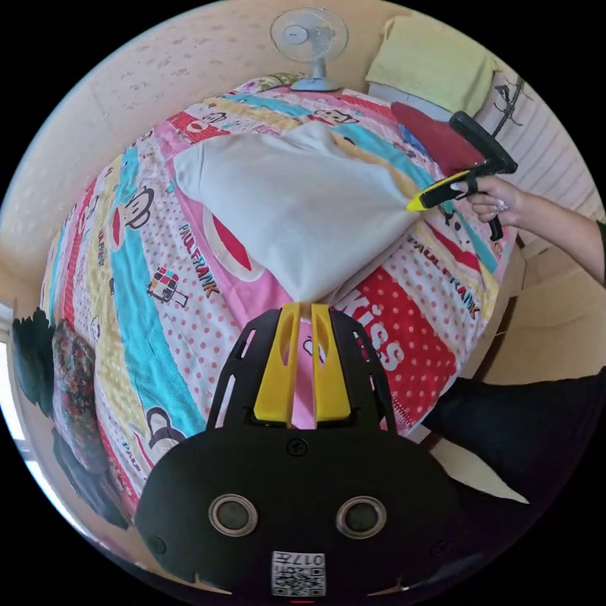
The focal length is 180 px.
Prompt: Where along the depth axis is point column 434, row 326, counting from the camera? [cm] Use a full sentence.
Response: The camera is separated from point column 434, row 326 by 18.6 cm.

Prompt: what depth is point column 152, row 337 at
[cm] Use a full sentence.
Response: The estimated depth of point column 152, row 337 from the camera is 19.8 cm.

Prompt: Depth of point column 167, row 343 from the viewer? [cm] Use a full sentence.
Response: Point column 167, row 343 has a depth from the camera of 19.6 cm.

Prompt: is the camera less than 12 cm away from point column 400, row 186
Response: no

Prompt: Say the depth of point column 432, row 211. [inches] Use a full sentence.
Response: From the lens, point column 432, row 211 is about 9.3 in away.

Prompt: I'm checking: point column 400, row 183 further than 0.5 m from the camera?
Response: no

